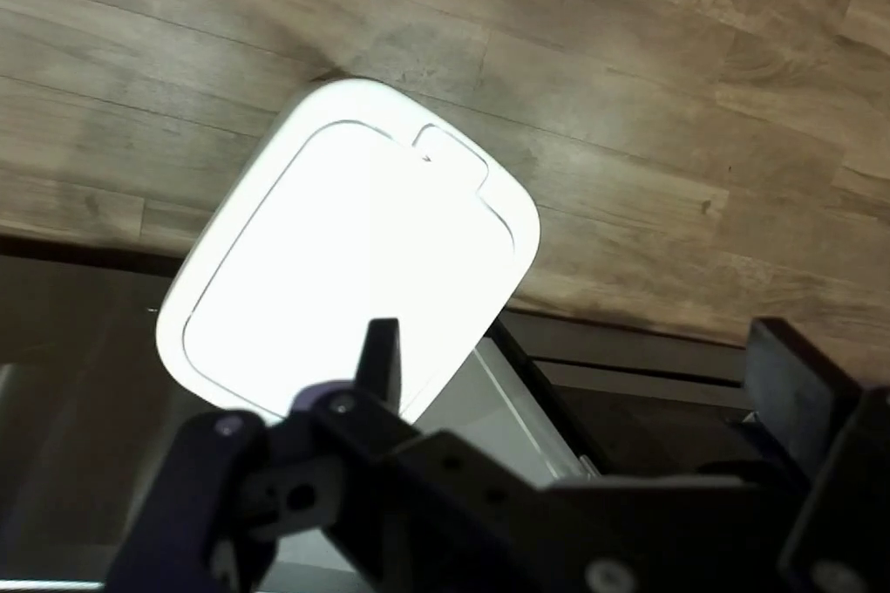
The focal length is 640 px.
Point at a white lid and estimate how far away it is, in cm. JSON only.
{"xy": [373, 225], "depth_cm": 66.2}
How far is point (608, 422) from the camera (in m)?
1.043
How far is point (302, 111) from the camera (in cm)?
61.0
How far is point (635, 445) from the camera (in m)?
0.989
